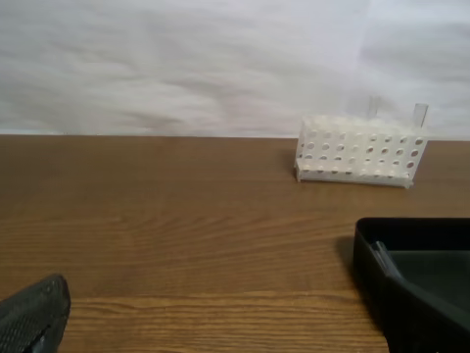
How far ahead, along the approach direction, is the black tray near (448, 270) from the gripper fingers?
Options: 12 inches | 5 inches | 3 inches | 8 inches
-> 8 inches
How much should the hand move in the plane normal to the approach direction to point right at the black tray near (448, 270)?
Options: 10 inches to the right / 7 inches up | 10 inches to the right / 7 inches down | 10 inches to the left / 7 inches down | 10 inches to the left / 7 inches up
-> 10 inches to the right / 7 inches down
